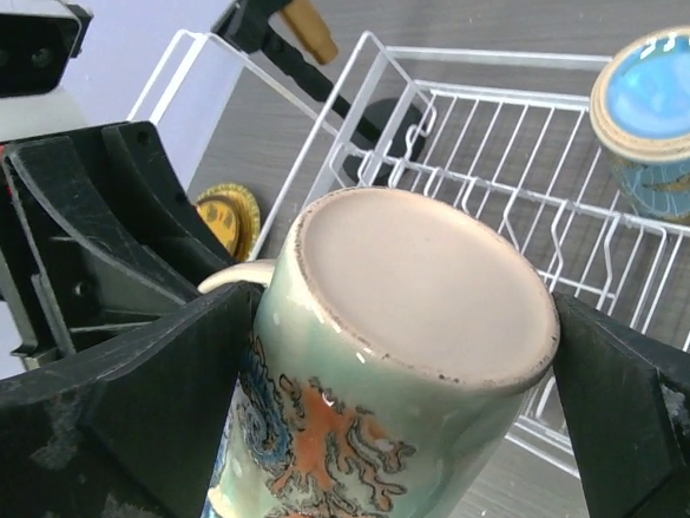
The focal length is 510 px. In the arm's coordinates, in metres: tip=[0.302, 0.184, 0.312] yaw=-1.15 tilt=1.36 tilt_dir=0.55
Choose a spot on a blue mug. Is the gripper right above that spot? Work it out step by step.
Blue mug: pixel (676, 113)
Spot straight below the gripper: (395, 302)
Gap right in the picture ≈ 0.089 m
Gap up in the picture ≈ 0.127 m
Picture right, in the arm's axes = (cos(yaw), sin(yaw)) = (cos(-1.15), sin(-1.15)) = (0.408, -0.913)
Picture up, in the arm's axes = (-sin(yaw), cos(yaw)) = (0.913, 0.408)
Move = gap right * picture right + gap up * picture up = 0.089 * (0.408, -0.913) + 0.127 * (0.913, 0.408) = (0.152, -0.029) m
Target = tip + move = (0.302, 0.184) + (0.152, -0.029) = (0.454, 0.155) m
Distance to move = sqrt(0.152^2 + (-0.029)^2) = 0.155 m
Lined up (within 0.02 m)? 0.155 >= 0.02, so no
